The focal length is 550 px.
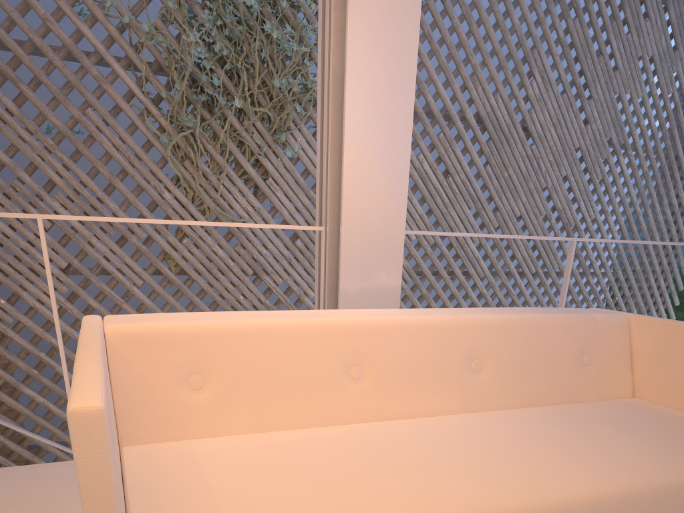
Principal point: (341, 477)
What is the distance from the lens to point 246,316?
81 centimetres

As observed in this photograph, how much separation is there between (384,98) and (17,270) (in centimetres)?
178

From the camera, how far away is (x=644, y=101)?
3403 mm

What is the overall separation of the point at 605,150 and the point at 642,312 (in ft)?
4.06

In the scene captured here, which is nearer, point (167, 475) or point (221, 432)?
point (167, 475)

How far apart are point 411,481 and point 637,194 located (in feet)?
13.6

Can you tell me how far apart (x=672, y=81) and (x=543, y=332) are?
147 inches

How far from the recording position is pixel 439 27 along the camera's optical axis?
264 cm

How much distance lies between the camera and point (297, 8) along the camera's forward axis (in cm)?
237

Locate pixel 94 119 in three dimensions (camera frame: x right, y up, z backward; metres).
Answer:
(-0.96, 1.39, -2.13)

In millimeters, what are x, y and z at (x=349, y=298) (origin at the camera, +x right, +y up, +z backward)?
(17, 393, -1204)

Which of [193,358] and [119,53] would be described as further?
[119,53]

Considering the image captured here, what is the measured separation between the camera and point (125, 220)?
1.07m

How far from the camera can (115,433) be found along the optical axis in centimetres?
59

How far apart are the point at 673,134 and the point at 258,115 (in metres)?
2.95

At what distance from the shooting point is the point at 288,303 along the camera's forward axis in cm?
277

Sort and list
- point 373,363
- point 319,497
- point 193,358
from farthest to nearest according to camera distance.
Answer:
1. point 373,363
2. point 193,358
3. point 319,497

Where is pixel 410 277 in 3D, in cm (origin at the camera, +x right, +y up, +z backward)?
(38, 112, -308)

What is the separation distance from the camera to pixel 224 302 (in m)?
2.62

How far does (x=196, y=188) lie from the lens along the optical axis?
7.82ft

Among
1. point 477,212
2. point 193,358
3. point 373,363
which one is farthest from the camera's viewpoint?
point 477,212

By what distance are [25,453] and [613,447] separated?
2.46m

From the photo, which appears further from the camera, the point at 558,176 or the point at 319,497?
the point at 558,176
